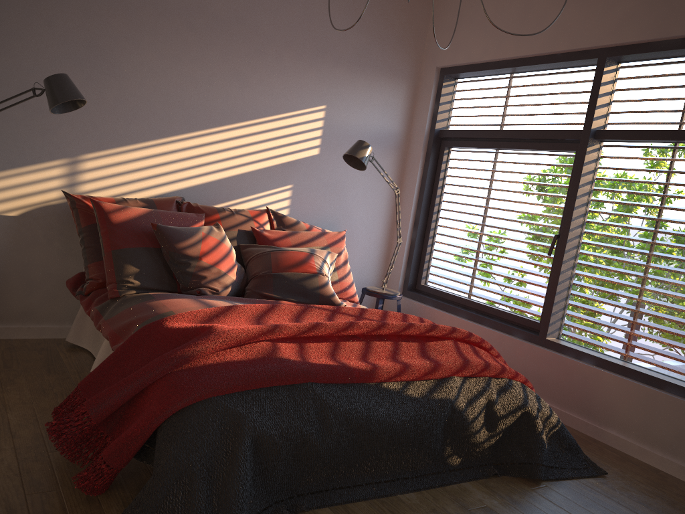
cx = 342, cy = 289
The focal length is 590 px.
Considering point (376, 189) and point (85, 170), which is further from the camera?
point (376, 189)

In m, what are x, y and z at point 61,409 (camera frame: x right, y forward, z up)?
(-1.15, 2.42, -0.49)

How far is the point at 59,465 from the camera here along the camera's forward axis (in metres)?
2.35

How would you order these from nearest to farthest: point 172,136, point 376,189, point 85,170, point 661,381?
point 661,381, point 85,170, point 172,136, point 376,189

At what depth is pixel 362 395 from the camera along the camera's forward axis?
2.48 meters

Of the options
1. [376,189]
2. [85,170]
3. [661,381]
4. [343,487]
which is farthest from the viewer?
[376,189]

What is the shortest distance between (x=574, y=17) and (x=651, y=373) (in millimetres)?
2296

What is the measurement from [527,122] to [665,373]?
1995 mm

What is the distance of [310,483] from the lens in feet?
7.71

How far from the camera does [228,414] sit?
2122 mm

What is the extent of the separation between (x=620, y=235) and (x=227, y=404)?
2.76 m

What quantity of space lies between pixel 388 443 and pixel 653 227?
2206 millimetres

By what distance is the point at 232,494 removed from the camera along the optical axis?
6.55 ft

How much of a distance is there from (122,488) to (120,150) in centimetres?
240

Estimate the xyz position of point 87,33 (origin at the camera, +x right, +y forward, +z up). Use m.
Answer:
(-1.56, 3.63, 1.57)

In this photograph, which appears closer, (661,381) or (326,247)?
(661,381)

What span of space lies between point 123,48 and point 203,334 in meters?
2.32

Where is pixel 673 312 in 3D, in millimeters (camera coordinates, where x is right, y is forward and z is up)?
(1908, 3417, -130)

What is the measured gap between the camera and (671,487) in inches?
120

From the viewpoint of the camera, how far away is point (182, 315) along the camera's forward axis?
2.67m

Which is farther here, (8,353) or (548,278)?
(548,278)

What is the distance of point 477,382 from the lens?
114 inches

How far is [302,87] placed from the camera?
176 inches
